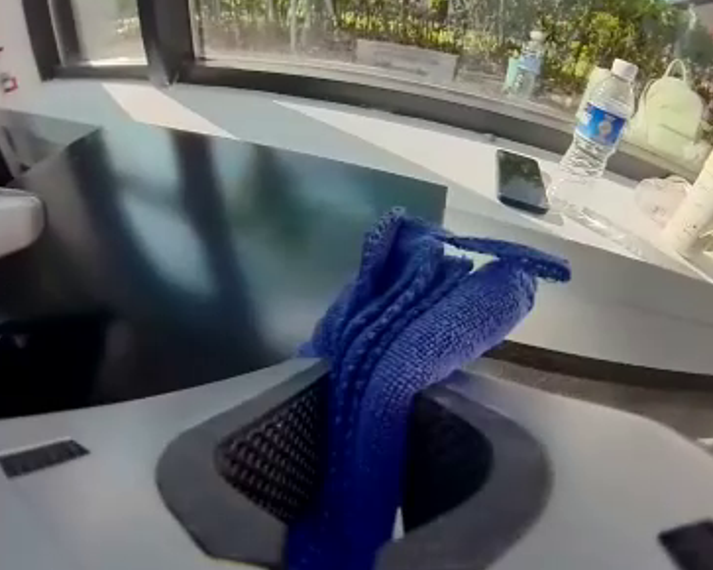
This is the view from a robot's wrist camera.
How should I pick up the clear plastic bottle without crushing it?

Grip it gently around the middle and keep it upright

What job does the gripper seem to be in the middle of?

Picking up or moving a blue cloth

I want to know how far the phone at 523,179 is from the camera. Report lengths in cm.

42.2

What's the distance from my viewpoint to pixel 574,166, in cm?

33.8

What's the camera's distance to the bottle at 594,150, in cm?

30.3

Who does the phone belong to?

The photo can't tell me who owns the phone.

